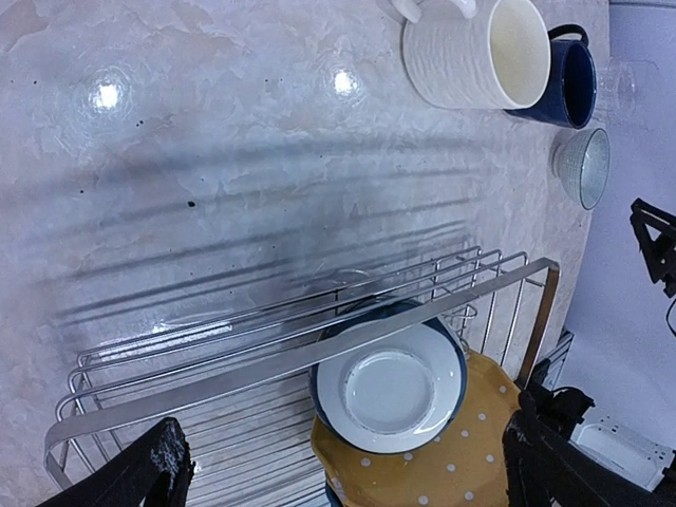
If you pull the navy mug toward the centre of the photo, on which side of it are you, left or right?
Left.
Turning the camera which way, left or right, would fail to move the yellow plate near (458,469) toward the centre of the frame?
Left.
Which answer, left or right, is the true side of the gripper where the navy mug sits in the camera view?
Right.
